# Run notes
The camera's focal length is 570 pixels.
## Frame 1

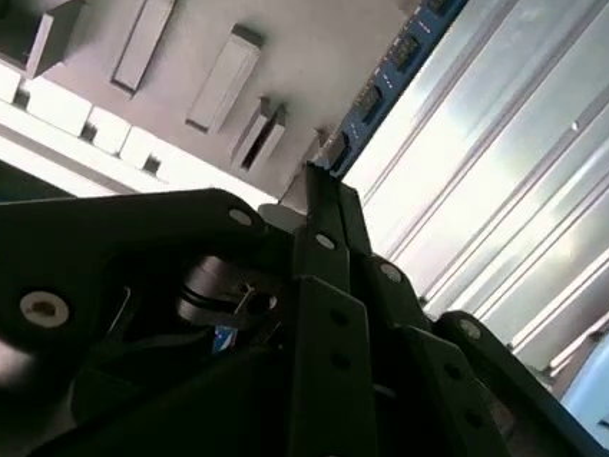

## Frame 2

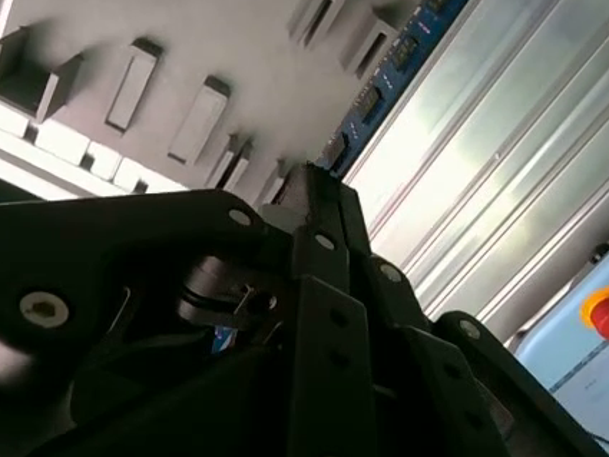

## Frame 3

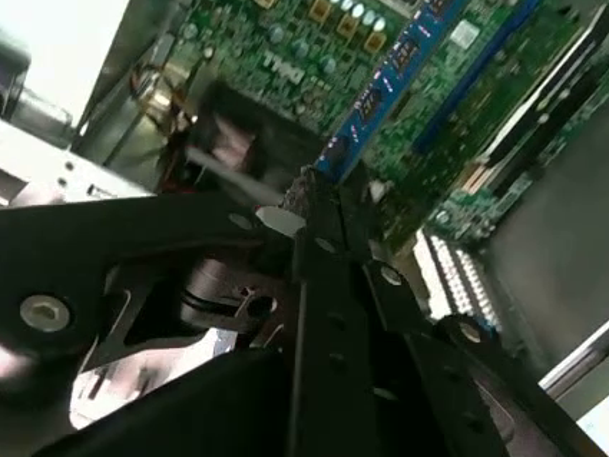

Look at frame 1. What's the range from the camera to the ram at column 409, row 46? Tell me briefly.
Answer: Roughly 16.8cm from the viewpoint.
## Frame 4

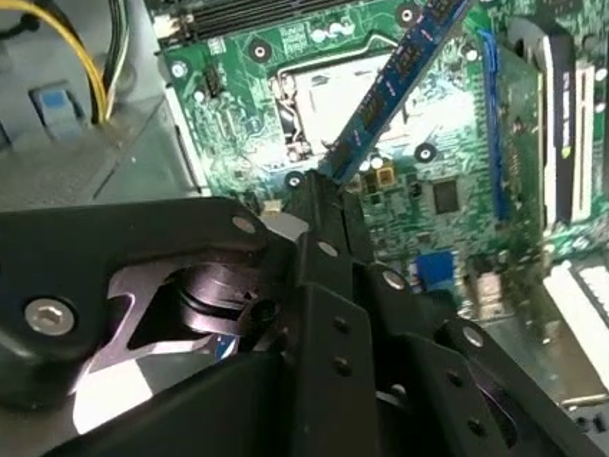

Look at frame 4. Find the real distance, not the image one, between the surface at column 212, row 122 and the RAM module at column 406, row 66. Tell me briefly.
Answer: Straight line: 16.3cm.
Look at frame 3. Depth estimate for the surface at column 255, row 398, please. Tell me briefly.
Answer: Roughly 8.1cm.
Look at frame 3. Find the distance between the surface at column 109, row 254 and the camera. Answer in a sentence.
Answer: I'd say 8.8cm.
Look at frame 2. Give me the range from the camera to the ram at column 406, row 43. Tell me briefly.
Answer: Somewhere near 17.0cm.
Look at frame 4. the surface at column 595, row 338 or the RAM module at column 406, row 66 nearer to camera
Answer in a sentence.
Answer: The closer one is the RAM module at column 406, row 66.
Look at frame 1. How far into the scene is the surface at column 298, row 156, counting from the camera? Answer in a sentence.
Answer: I'd estimate 32.5cm.
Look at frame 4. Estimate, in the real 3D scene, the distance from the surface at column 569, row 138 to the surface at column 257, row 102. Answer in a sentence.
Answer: It comes to 15.4cm.
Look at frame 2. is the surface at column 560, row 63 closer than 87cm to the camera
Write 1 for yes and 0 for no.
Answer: 1
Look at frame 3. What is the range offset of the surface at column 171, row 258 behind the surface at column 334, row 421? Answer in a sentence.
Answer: The surface at column 171, row 258 is 2.6cm farther back.
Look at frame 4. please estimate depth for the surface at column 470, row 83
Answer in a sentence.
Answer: I'd say 30.2cm.
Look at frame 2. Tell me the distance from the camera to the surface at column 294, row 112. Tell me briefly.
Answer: Roughly 36.2cm.
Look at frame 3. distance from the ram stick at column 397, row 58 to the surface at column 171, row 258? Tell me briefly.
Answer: About 10.5cm, straight-line.
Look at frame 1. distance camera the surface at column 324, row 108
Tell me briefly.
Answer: Roughly 31.2cm from the viewpoint.
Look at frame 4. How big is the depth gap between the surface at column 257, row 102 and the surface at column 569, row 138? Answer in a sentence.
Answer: The surface at column 257, row 102 sits 6.5cm further back.
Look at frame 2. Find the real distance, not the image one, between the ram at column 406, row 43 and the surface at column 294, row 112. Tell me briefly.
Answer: Somewhere around 19.6cm.
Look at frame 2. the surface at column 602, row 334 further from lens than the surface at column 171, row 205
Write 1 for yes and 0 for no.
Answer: 1
